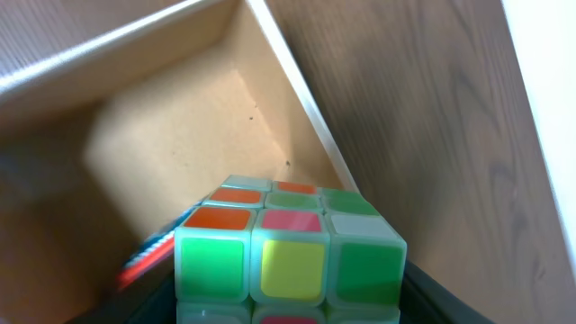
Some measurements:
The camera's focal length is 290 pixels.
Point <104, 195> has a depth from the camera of 220 mm.
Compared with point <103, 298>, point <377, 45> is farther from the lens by 60 mm.
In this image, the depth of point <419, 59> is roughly 304 mm.
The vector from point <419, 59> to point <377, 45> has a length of 54 mm.
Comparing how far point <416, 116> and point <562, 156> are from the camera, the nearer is point <416, 116>.
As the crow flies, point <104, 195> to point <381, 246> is 221 mm.
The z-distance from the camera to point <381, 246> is 69 mm.
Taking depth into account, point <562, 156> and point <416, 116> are 237 mm apart.
